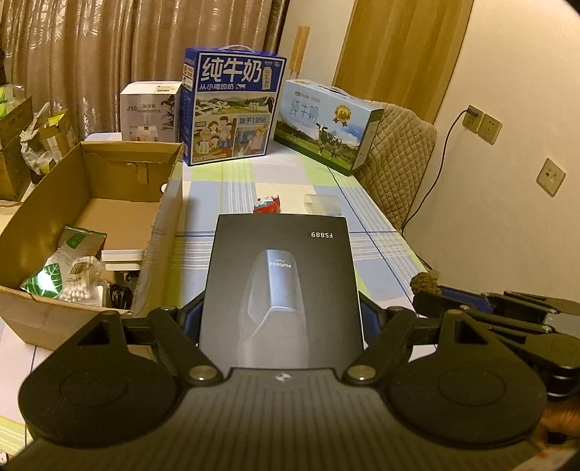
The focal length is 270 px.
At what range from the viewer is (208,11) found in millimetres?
1097

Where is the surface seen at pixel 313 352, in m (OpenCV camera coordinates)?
(0.014, 0.055, 0.112)

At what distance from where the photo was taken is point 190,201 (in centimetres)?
52.2

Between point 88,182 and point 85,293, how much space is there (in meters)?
0.294

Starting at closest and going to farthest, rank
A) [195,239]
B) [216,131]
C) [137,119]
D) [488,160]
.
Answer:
[195,239], [137,119], [216,131], [488,160]

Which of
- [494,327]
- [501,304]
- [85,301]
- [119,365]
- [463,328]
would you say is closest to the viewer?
[119,365]

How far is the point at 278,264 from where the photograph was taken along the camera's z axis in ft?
0.439

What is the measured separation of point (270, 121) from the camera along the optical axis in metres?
0.669

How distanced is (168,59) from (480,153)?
159.7 cm

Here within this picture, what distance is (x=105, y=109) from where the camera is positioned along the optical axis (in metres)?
1.296

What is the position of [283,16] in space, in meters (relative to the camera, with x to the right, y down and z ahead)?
(0.002, -1.200, 1.175)

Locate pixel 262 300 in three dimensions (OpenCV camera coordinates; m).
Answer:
(-0.010, 0.033, 0.123)

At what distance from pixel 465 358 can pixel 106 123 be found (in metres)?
1.887

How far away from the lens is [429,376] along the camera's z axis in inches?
2.07

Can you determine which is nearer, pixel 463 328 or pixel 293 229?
pixel 463 328

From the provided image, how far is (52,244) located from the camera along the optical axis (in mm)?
316

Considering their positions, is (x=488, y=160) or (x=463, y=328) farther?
(x=488, y=160)

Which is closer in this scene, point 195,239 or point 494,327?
point 494,327

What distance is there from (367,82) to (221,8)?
3.277 feet

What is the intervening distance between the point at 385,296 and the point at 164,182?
448mm

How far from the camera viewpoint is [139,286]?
0.206m

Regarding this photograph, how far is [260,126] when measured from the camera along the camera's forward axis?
662mm

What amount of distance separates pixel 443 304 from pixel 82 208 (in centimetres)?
57.6
